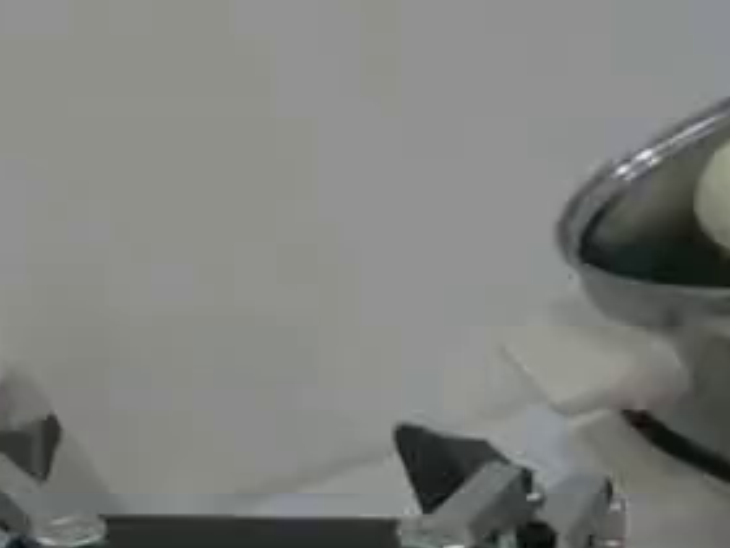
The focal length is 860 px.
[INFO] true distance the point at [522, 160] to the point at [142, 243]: 314 mm.
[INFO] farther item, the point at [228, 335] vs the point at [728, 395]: The point at [228, 335].
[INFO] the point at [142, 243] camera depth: 712 mm.
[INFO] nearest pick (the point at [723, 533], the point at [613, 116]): The point at [723, 533].
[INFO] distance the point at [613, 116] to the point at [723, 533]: 409 mm.
